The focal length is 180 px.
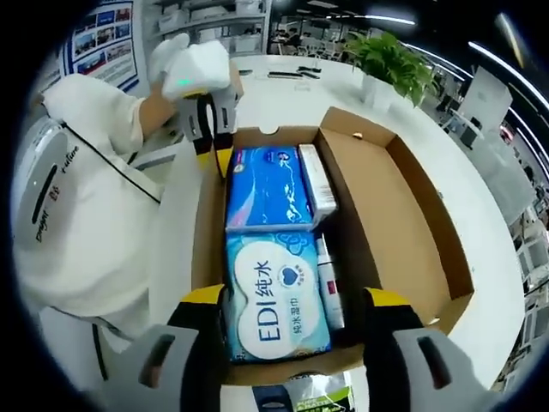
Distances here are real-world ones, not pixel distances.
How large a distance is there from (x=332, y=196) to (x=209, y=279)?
17.0 centimetres

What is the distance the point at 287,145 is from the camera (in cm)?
27.9

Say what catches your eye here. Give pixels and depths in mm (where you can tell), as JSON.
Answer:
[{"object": "dark printed packet", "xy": [300, 399]}, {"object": "slim tube", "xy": [328, 279], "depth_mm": 196}, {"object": "box", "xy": [403, 215], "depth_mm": 209}, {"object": "blue pack", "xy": [268, 184], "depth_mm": 230}, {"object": "potted plant", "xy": [390, 60]}, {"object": "wipes pack", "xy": [274, 296], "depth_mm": 149}]

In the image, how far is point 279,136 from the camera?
0.265m

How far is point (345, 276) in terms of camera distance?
0.194 m

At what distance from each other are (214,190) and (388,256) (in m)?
0.219

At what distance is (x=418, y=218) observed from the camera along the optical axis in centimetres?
21.9

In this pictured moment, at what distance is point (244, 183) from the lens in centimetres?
22.6

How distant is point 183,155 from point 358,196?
1.156 ft

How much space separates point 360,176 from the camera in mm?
218

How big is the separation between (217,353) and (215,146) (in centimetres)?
23.2

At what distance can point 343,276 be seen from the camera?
19.6 cm

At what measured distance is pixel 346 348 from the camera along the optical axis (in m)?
0.129

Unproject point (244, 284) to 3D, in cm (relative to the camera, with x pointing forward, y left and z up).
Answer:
(15.2, 3.9, -6.9)

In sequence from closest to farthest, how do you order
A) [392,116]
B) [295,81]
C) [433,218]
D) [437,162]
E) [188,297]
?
[188,297] → [433,218] → [437,162] → [392,116] → [295,81]

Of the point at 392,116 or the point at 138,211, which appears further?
the point at 392,116

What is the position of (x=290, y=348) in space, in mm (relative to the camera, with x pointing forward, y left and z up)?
(125, -2, -122)

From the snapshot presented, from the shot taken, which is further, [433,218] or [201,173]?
[201,173]
